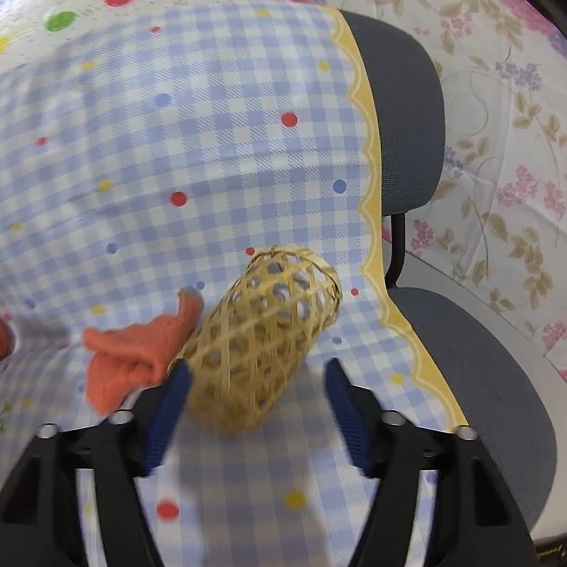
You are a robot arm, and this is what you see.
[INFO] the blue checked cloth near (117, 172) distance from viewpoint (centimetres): 20.5
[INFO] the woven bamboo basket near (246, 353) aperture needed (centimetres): 6.8
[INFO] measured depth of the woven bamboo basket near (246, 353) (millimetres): 157
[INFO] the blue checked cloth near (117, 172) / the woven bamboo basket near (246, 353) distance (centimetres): 19.8
